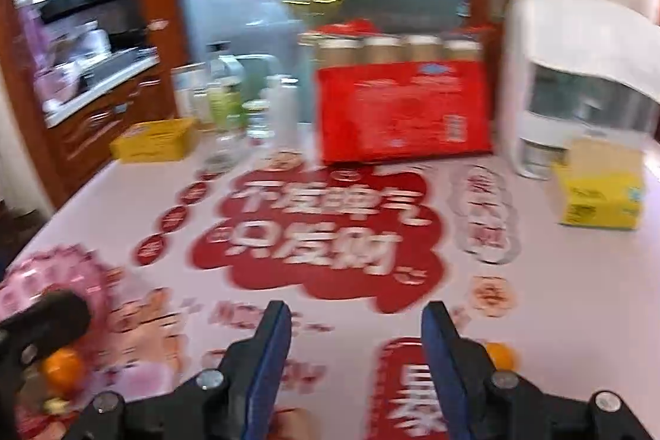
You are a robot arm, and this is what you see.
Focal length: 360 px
The camera is separated from the small orange near (65, 370) by 22.2 centimetres.
The width across the red pack near (408, 108) works out to 14.7 centimetres.
